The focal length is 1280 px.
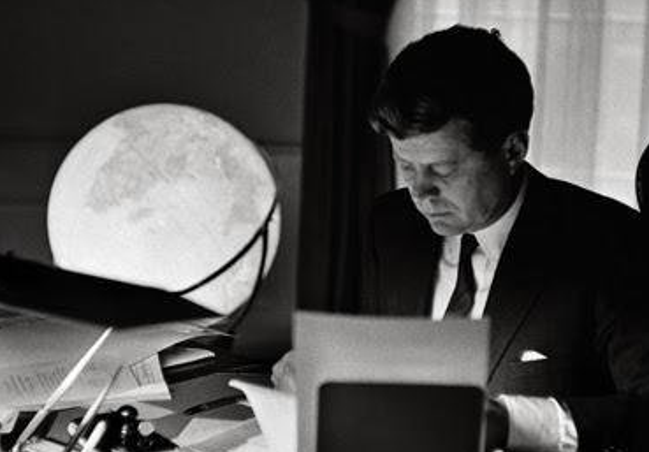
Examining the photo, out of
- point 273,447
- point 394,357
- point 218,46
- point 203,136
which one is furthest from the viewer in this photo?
point 218,46

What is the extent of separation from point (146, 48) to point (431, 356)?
2.89 meters

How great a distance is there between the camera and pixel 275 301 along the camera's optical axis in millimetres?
4107

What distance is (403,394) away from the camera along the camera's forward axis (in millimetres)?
1291

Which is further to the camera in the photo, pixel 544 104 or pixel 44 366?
pixel 544 104

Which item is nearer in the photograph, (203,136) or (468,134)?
(468,134)

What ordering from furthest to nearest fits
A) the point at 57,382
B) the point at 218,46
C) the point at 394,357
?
the point at 218,46 → the point at 57,382 → the point at 394,357

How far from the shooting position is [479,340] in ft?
4.19

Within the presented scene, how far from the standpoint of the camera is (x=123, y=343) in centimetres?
196

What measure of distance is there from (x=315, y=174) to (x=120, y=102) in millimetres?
674

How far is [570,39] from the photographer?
3665 mm

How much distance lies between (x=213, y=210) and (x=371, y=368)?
2108 millimetres

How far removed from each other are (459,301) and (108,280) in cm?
80

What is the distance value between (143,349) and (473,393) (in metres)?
0.79

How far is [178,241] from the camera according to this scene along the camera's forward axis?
336 centimetres

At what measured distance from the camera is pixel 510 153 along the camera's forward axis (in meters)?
2.03

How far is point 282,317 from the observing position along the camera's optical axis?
4136 millimetres

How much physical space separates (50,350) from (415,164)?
2.18ft

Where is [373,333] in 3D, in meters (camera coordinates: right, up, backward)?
(0.05, -0.11, -1.28)

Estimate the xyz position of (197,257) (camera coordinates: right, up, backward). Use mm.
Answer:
(-335, -84, -3368)

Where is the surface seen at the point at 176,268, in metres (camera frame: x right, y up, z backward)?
(-0.39, -0.11, -3.36)

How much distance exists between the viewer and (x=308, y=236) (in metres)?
3.92
